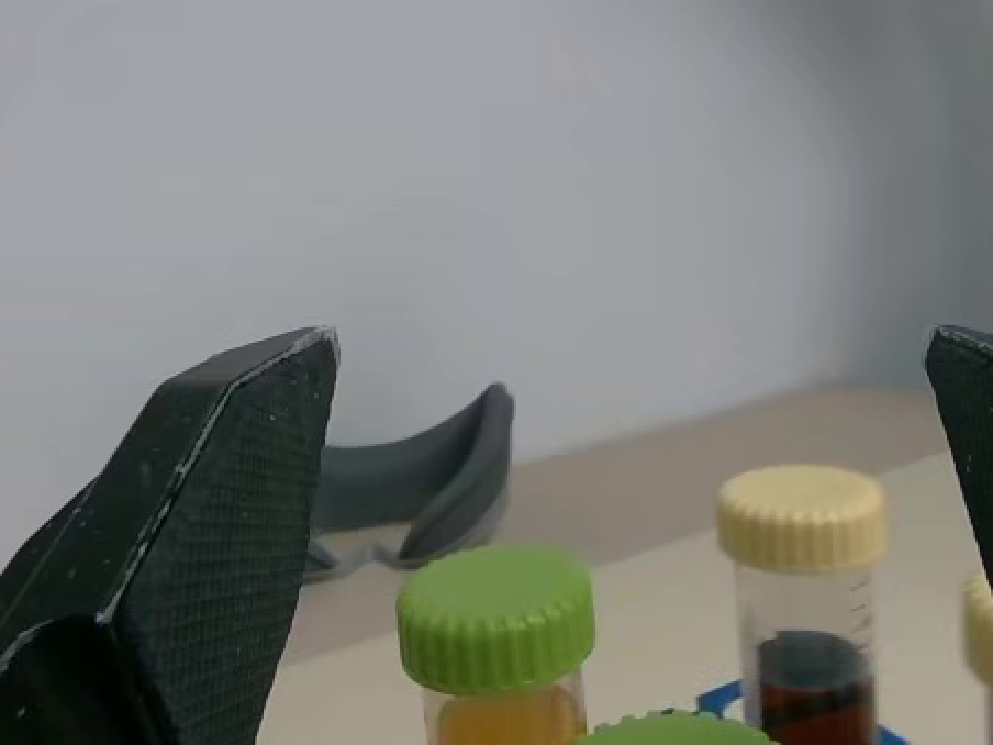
Prompt: The green cap located at <495, 618> — how wide is it in reality, in cm? A rough figure will do.
Response: 3 cm

Prompt: Please tell me the depth of the green cap located at <495, 618> as seen from the camera. (in cm) A rough figure will do.
Response: 15 cm

